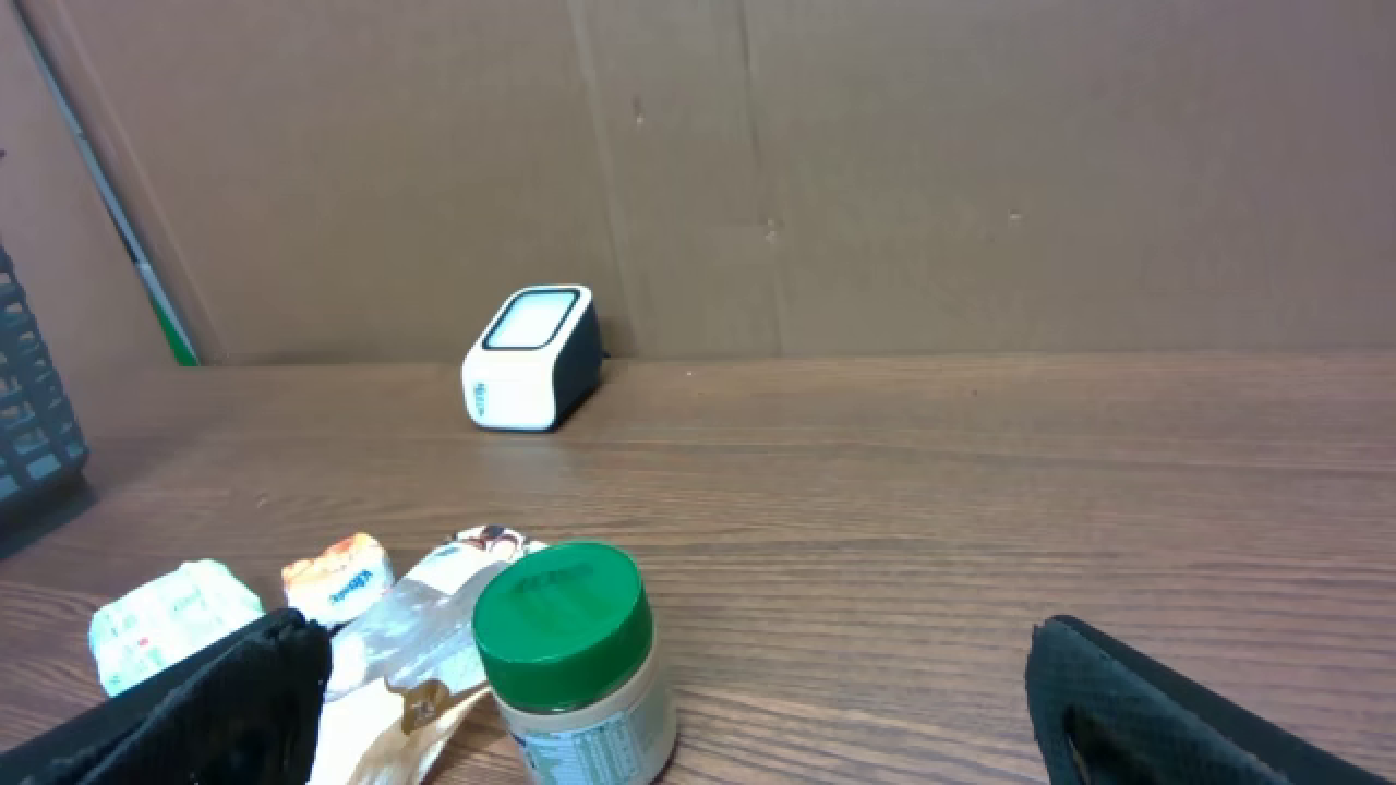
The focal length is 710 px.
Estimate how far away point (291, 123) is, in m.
0.728
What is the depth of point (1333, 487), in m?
0.375
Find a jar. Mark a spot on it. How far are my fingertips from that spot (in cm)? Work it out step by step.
Where the fingertips would meet: pixel (690, 649), depth ≈ 9.5 cm
Jar: pixel (563, 622), depth ≈ 25.5 cm
Ahead = object depth − fingertip depth = 25.5 − 9.5 = 16.0 cm
Right of the fingertips ≈ -4.6 cm
Down from the fingertips ≈ 4.9 cm
Straight-line distance = √(ahead² + right² + down²) = √(16.0² + (-4.6)² + 4.9²) = 17.4 cm
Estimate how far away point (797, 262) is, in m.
0.612
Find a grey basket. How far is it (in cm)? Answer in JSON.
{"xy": [40, 437], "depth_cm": 54.5}
